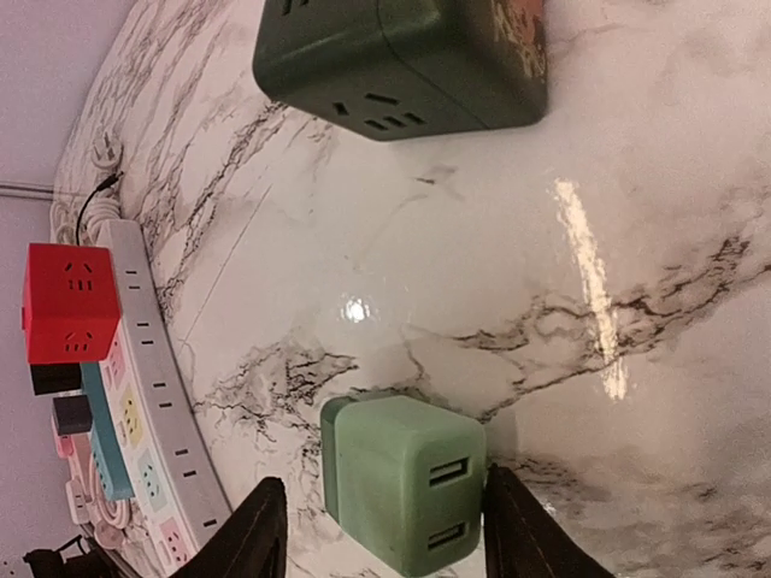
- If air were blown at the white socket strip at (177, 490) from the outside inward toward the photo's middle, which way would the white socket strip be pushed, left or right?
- right
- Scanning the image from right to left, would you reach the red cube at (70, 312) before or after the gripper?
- after
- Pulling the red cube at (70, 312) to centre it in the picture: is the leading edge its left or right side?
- right
